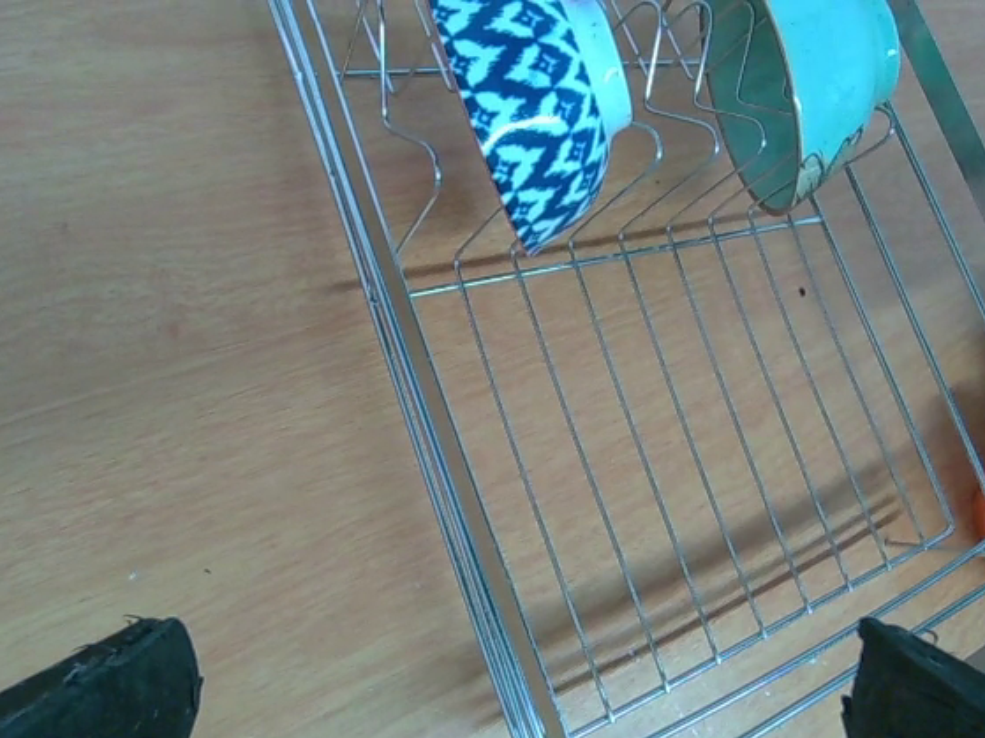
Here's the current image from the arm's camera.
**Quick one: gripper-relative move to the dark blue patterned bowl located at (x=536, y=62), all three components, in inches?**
Right: 0.2 in, up: 3.1 in, forward: 7.2 in.

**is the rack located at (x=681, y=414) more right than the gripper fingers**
Yes.

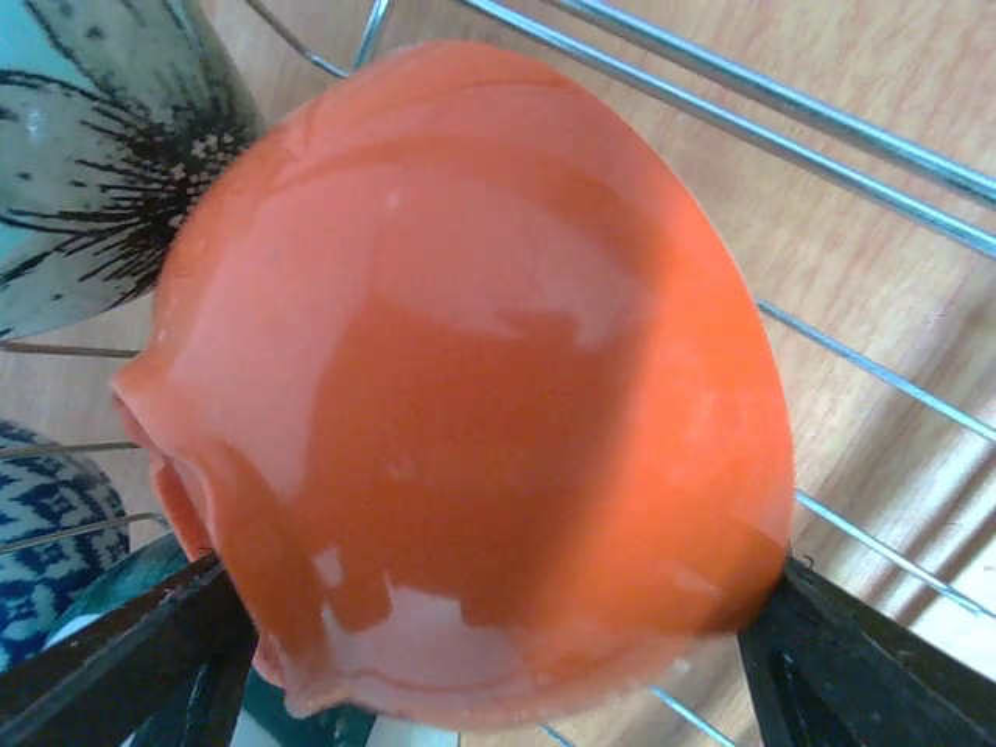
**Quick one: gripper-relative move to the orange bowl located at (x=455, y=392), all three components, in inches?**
Left: 0.2 in, up: 1.5 in, back: 0.4 in.

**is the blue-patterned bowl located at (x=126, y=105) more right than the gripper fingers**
No.

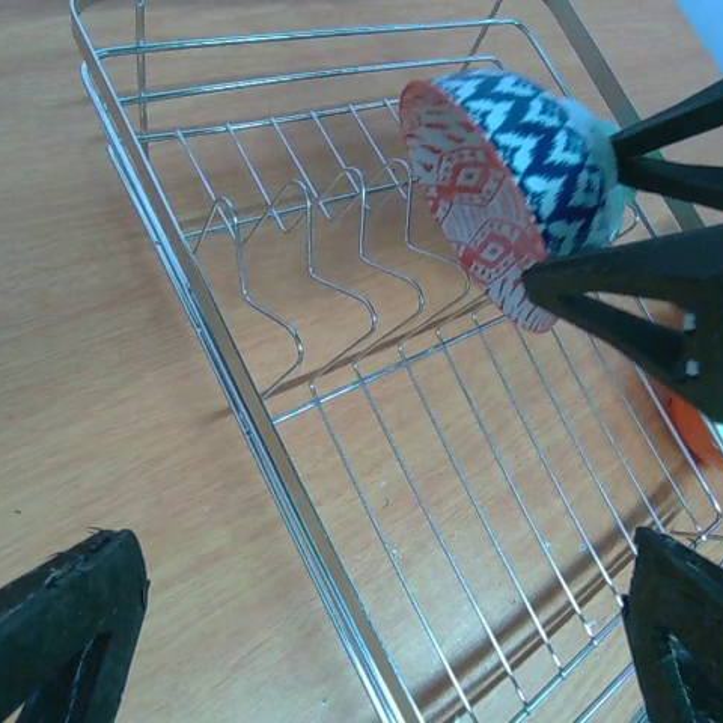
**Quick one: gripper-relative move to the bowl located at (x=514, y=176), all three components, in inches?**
Right: 1.6 in, up: 1.6 in, forward: 5.0 in.

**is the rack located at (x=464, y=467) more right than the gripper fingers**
Yes.

